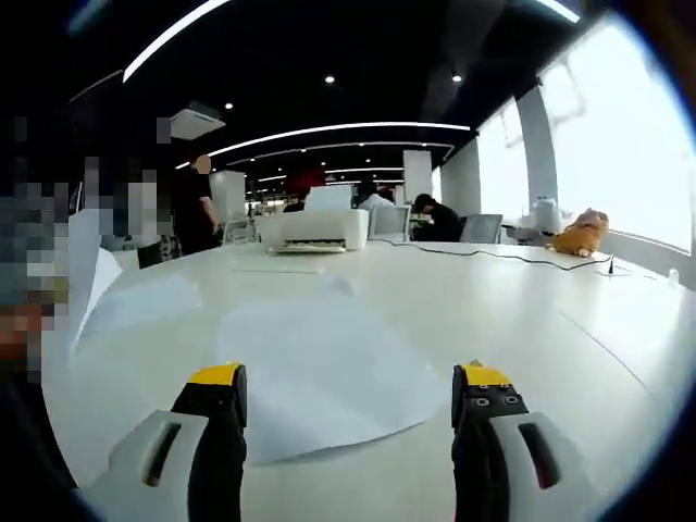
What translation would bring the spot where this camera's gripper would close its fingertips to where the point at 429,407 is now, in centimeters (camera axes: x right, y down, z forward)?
(4.5, 4.5, 0.3)

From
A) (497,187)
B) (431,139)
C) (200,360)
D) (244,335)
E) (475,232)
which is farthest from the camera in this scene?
(431,139)

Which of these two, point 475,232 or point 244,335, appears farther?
point 475,232

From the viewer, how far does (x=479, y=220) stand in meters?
1.43

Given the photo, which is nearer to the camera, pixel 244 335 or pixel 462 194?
pixel 244 335

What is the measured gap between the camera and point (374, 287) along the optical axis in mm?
406

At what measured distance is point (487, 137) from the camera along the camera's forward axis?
3.02 meters

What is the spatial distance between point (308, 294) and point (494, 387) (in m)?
0.34

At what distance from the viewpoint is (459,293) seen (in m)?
0.35

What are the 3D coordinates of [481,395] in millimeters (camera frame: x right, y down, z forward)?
(51, 50, 66)

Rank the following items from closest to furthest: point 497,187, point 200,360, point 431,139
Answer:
point 200,360 → point 497,187 → point 431,139

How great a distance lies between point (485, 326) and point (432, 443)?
178 mm

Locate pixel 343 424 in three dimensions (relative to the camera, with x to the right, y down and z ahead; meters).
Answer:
(-0.004, 0.104, 0.122)

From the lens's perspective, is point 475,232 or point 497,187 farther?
point 497,187

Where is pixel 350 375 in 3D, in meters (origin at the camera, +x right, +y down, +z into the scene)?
(0.002, 0.092, 0.174)

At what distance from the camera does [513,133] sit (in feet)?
7.21

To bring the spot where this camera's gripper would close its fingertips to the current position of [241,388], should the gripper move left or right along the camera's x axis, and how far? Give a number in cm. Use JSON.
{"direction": "left", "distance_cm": 6.2}

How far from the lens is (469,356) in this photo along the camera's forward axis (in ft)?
0.60

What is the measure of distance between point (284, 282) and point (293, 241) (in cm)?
44.2

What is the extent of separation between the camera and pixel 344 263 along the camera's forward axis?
1.974 feet

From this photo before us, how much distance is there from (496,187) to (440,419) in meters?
3.97

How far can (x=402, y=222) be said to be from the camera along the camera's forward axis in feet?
6.87

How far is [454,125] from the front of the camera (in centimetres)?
328.8

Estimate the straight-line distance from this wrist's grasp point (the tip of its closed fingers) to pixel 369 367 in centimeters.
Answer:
6.7

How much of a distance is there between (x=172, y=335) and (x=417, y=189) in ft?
18.11

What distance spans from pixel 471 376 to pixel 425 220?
273.8cm

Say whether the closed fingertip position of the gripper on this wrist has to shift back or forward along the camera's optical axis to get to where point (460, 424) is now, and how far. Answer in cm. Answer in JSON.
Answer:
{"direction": "back", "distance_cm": 6.9}
